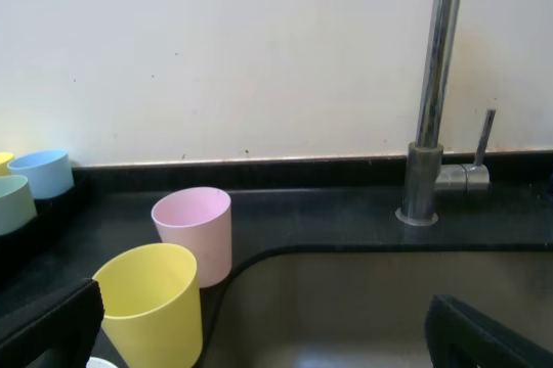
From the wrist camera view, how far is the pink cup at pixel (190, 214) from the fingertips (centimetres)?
~26.3 centimetres
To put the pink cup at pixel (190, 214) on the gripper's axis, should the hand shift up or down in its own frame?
down
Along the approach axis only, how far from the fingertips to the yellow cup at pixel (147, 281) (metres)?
~0.125 metres
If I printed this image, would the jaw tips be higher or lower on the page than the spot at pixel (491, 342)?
higher
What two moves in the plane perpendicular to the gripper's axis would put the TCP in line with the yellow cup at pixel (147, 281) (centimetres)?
9.5 centimetres to the left, then 12.0 centimetres down
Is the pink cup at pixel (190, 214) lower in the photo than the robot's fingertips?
no
